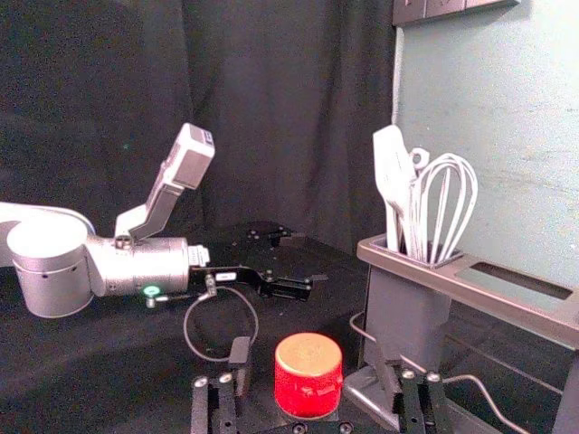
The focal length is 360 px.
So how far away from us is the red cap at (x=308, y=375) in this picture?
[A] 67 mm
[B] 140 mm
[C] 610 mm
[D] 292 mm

[B] 140 mm

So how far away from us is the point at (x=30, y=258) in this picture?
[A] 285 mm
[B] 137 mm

[A] 285 mm

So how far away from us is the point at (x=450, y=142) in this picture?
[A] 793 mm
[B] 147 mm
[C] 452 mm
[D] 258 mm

[A] 793 mm

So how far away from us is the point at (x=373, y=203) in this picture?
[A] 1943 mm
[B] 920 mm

[B] 920 mm

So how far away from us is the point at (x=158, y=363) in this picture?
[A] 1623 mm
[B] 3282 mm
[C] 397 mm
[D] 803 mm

[C] 397 mm

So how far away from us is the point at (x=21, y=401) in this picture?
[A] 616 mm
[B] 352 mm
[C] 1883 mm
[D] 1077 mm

[B] 352 mm

